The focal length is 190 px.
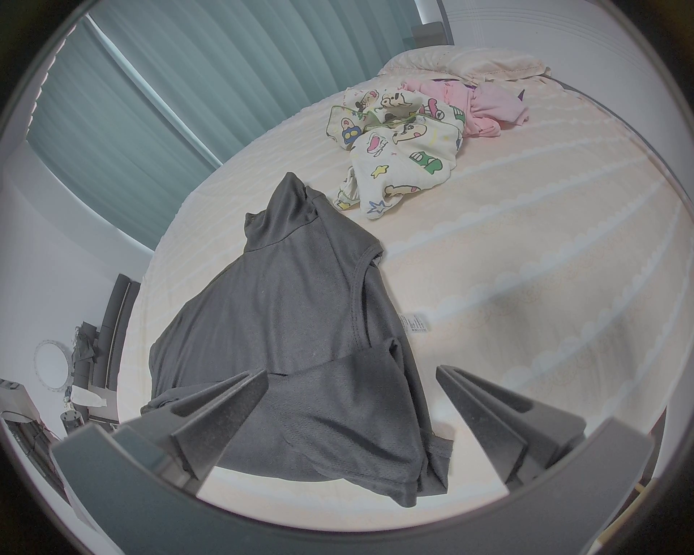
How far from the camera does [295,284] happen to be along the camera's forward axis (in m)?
0.22

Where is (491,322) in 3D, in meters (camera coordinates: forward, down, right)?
(0.130, 0.037, 0.120)

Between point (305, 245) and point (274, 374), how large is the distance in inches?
6.32

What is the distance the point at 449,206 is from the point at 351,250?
0.12m

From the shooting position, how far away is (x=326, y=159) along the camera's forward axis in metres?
0.35

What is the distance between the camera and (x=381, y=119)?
0.23 m

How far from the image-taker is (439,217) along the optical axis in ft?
0.63

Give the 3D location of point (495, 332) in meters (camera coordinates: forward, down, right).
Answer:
(0.125, 0.044, 0.122)

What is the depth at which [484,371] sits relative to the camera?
0.12 m

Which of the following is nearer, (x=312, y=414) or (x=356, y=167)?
(x=312, y=414)

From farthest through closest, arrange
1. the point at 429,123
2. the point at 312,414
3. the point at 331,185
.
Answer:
the point at 331,185
the point at 429,123
the point at 312,414

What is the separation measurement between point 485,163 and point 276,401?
1.253ft

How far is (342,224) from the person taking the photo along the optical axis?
0.688 feet

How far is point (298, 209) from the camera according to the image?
0.28m

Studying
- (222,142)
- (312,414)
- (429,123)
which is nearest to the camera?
(312,414)

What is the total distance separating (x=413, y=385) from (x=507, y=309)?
102mm

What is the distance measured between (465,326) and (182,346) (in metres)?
0.44

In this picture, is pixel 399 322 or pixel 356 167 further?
pixel 356 167

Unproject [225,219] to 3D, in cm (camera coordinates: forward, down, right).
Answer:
(43.6, -15.7, -32.5)

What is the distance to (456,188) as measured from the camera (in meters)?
0.20

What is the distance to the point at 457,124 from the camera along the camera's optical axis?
18.6cm

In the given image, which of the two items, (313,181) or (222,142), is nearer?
(313,181)

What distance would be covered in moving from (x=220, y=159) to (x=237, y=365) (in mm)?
1667
